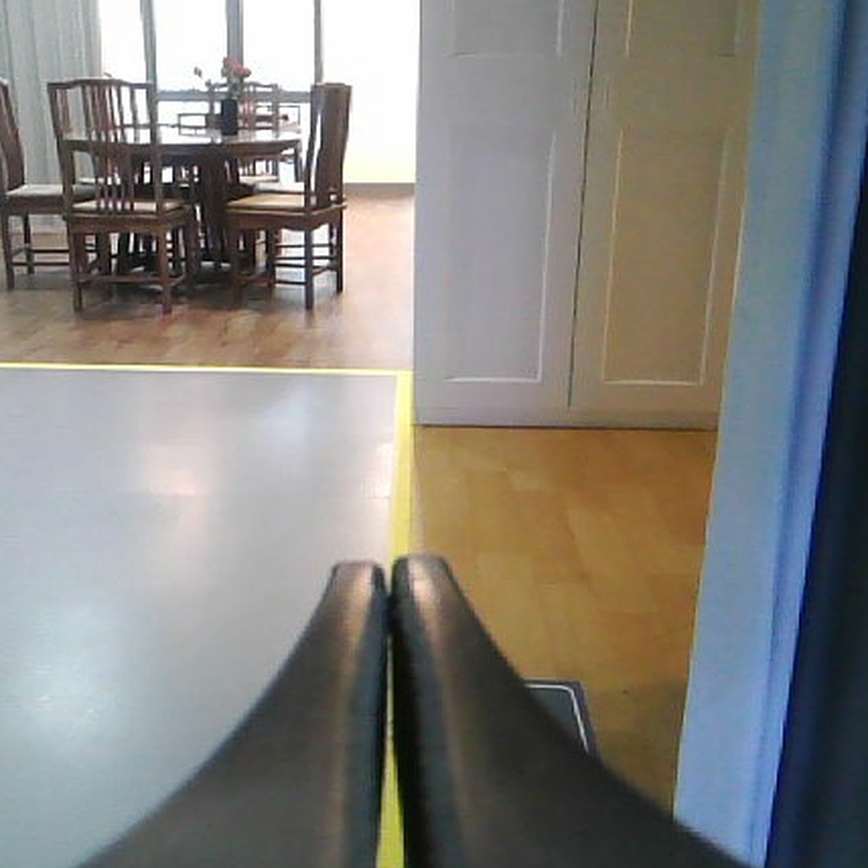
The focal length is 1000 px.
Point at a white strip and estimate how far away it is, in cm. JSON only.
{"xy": [775, 441], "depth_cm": 109.1}
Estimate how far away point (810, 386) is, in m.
1.014
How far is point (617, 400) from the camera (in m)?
2.945
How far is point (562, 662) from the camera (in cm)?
181.1
